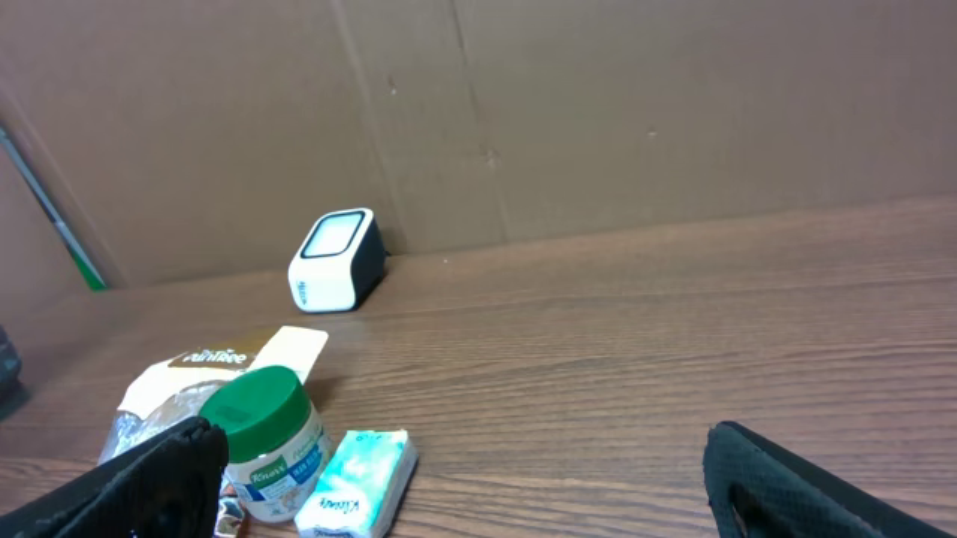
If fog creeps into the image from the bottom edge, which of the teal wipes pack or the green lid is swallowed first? The teal wipes pack
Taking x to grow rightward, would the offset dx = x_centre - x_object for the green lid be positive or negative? Positive
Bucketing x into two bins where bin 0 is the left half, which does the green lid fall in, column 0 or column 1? Column 0
